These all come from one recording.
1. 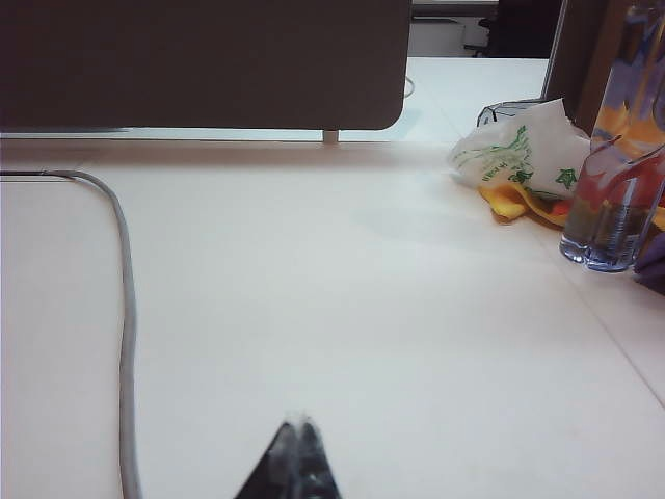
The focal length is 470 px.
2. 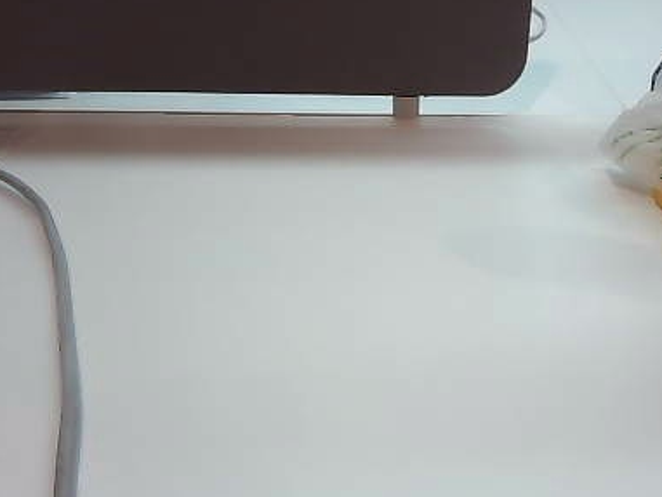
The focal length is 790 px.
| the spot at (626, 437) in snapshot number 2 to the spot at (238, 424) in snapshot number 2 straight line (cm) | 16.9 |
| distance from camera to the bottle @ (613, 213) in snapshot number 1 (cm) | 39.2 |
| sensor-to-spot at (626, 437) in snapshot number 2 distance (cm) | 32.8 |
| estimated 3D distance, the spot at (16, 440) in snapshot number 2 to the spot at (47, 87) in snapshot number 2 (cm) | 43.0 |
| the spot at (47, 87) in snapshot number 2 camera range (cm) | 70.5 |
